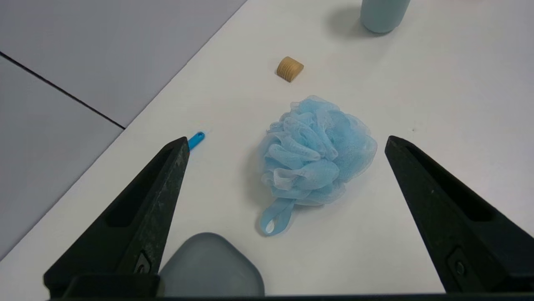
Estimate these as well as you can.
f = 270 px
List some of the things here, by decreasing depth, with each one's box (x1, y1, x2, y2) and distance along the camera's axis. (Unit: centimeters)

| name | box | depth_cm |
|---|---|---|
| small wooden cylinder | [277, 56, 304, 82] | 43.5 |
| blue plastic stick | [188, 132, 205, 152] | 43.0 |
| gray plastic tray | [160, 233, 264, 297] | 36.5 |
| light blue bath pouf | [259, 96, 377, 236] | 28.6 |

